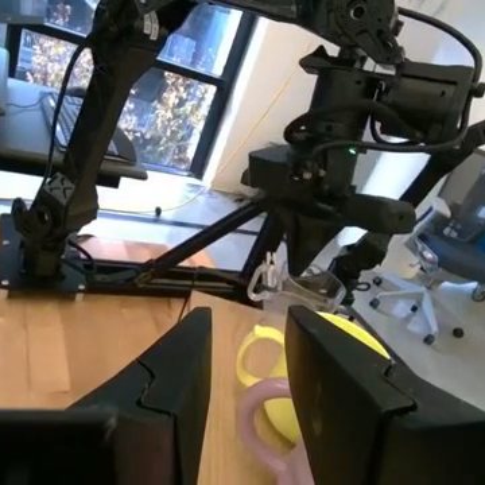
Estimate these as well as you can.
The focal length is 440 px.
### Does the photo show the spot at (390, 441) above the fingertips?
no

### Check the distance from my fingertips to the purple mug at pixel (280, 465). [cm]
25.3 centimetres

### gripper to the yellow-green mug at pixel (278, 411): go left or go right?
right

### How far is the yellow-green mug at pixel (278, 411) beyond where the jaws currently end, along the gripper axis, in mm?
184 millimetres

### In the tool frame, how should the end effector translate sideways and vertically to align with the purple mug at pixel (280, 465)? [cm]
4.2 centimetres to the right; 20.2 centimetres down

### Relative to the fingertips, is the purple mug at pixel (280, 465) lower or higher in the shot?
lower

